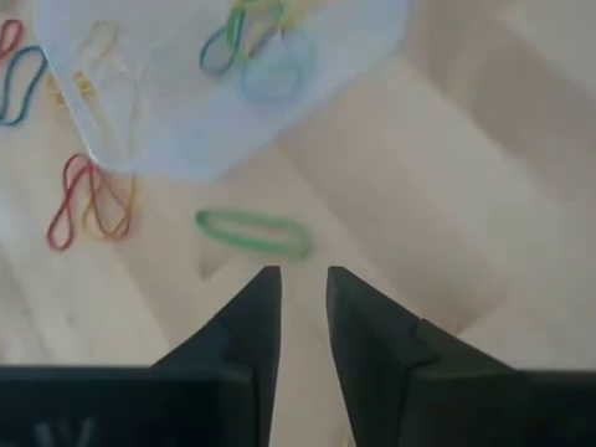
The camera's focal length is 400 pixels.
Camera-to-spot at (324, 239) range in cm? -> 24.7 centimetres.
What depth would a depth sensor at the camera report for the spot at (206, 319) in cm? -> 26.2 centimetres.
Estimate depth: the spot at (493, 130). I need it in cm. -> 22.7 centimetres.
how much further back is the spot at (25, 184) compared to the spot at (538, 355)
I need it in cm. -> 11.5 centimetres.
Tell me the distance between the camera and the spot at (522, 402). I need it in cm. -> 3.9 centimetres.
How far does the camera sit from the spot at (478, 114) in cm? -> 23.0 centimetres.
